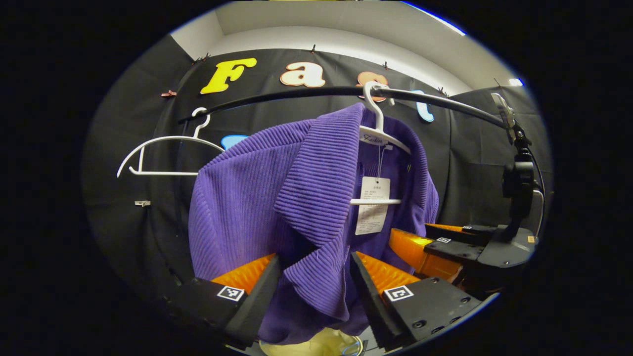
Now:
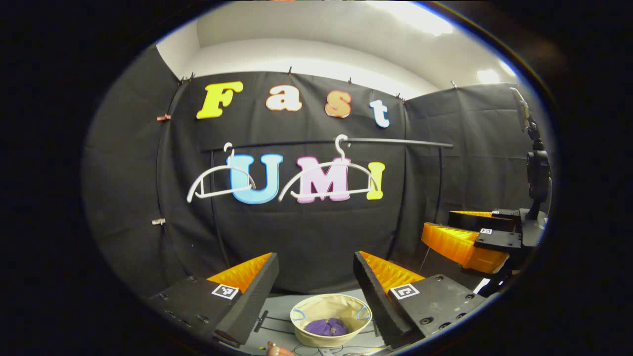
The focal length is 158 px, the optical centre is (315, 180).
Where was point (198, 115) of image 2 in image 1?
[202, 91]
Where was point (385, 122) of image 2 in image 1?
[429, 117]
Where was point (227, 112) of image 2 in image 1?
[234, 87]
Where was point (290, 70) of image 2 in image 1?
[313, 48]
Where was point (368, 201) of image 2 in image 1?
hidden
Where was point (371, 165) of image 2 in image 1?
hidden
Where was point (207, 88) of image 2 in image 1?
[219, 65]
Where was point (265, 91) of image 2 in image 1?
[281, 67]
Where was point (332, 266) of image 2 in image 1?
hidden
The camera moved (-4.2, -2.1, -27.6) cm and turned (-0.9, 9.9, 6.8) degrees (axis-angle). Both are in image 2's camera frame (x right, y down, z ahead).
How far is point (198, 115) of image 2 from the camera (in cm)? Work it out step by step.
In image 1: (202, 91)
Lens distortion: too large to triangulate
Depth by eye ~ 72.3 cm
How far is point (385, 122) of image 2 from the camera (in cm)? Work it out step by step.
In image 1: (429, 117)
Lens distortion: too large to triangulate
Depth by eye ~ 111.7 cm
